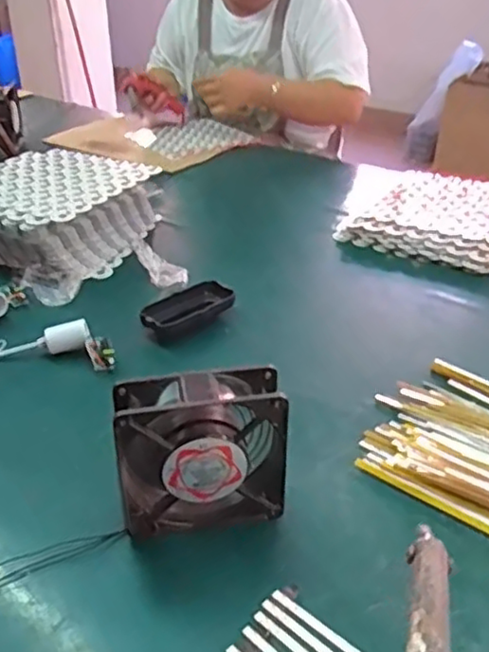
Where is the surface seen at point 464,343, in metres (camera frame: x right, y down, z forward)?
(0.239, 0.019, 0.719)

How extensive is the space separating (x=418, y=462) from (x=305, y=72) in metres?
1.087

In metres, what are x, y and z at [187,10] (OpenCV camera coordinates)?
(-0.131, -0.723, 1.487)

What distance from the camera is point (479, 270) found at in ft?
2.813

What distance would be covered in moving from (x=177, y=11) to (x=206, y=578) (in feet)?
4.494

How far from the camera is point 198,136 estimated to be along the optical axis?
1.395m

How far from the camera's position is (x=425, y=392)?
2.095 ft

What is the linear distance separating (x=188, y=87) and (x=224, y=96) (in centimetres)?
27.2

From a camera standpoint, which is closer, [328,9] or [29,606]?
[29,606]

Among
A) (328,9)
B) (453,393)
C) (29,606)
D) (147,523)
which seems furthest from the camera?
(328,9)

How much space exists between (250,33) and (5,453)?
3.757ft

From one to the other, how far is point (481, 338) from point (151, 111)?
0.971 m

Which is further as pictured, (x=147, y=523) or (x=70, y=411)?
(x=70, y=411)

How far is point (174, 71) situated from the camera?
1.610 meters

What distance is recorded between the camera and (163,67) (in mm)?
1599

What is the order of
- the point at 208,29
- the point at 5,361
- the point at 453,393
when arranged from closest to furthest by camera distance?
1. the point at 453,393
2. the point at 5,361
3. the point at 208,29

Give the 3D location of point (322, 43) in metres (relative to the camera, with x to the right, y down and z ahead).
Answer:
(0.163, -0.590, 1.361)

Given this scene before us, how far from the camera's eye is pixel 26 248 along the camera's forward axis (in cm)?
86.0

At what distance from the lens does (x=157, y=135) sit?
4.890 ft

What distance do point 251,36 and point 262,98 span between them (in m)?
0.184

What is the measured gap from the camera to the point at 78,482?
1.888ft

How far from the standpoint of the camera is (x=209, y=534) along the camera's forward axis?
1.644ft

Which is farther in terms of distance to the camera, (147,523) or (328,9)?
(328,9)
